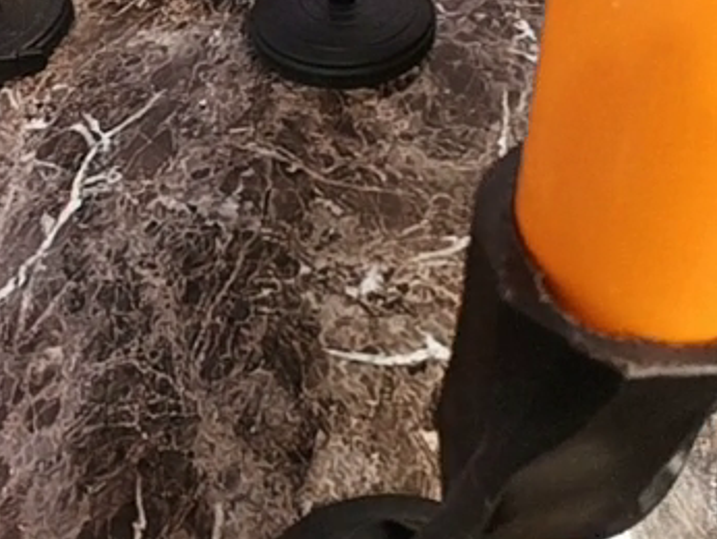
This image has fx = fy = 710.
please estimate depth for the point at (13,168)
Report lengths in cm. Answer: roughly 36.1cm
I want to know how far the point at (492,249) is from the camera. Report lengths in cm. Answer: roughly 7.9cm
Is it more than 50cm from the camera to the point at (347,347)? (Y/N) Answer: N
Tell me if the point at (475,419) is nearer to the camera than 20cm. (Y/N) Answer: Y
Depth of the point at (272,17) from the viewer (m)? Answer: roughly 0.398m
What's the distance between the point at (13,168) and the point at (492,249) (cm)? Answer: roughly 35.3cm
